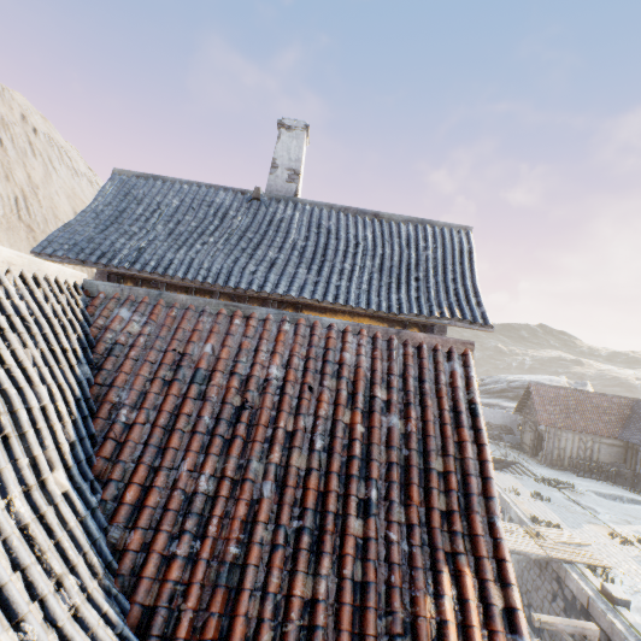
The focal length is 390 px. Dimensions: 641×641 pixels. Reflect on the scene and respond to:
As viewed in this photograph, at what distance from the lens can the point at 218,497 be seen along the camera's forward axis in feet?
12.2

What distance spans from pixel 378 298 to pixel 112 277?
6048mm

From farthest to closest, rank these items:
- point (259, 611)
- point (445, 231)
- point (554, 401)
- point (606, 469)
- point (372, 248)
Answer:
point (554, 401) > point (606, 469) > point (445, 231) > point (372, 248) > point (259, 611)

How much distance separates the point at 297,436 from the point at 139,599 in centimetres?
195

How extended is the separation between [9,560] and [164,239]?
794 cm

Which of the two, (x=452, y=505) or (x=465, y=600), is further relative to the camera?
(x=452, y=505)

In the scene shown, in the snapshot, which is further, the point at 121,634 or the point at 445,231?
the point at 445,231

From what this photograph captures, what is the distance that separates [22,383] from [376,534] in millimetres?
3516

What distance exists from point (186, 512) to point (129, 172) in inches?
409

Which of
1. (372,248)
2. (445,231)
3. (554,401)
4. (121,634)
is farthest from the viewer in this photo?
(554,401)

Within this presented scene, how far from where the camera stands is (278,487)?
3.88 m

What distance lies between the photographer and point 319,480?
3970 millimetres

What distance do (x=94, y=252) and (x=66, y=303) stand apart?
14.2ft

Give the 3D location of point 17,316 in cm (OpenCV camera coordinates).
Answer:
(-303, -3, 386)

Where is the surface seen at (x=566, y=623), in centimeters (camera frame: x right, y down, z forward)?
(630, 776, 949)

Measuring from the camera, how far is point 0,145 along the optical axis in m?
65.1

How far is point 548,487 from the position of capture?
2249 cm

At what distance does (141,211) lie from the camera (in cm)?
996

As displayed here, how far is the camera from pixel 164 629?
2.95 metres

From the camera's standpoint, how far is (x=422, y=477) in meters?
4.10

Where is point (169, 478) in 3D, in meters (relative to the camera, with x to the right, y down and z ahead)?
(-1.52, 1.60, 3.82)

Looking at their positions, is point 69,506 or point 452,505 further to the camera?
point 452,505

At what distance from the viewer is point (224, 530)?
3537mm
